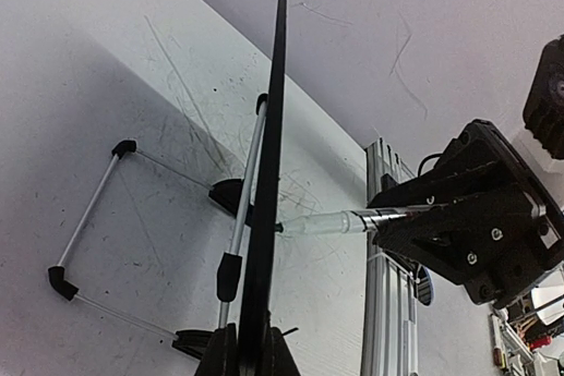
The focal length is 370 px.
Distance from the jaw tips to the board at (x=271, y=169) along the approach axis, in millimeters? Around 31 millimeters
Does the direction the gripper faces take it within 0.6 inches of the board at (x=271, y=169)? No
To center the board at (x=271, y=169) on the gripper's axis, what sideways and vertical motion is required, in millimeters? Right: 5 millimeters; up: 37 millimeters
